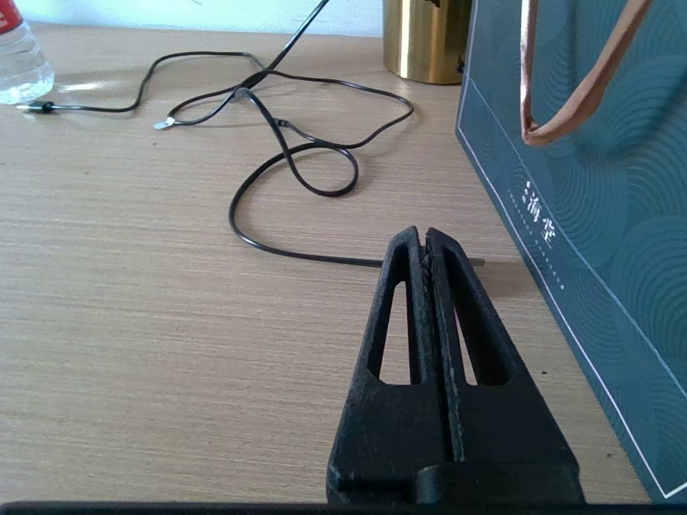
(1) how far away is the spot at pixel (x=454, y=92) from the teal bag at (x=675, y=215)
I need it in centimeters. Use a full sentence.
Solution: The estimated distance from the spot at pixel (x=454, y=92) to the teal bag at (x=675, y=215) is 34.6 cm.
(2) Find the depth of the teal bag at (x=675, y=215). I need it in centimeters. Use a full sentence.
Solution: The distance from the camera to the teal bag at (x=675, y=215) is 16.4 cm.
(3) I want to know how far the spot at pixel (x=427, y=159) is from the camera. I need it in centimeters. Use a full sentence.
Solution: Looking through the camera, the spot at pixel (x=427, y=159) is about 39.6 cm away.
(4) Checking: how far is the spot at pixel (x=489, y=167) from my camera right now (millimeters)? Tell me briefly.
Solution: The spot at pixel (x=489, y=167) sits 344 mm from the camera.
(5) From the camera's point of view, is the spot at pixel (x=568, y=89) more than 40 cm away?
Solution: No.
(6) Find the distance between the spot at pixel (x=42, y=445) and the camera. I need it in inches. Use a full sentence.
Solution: Looking through the camera, the spot at pixel (x=42, y=445) is about 9.6 in away.
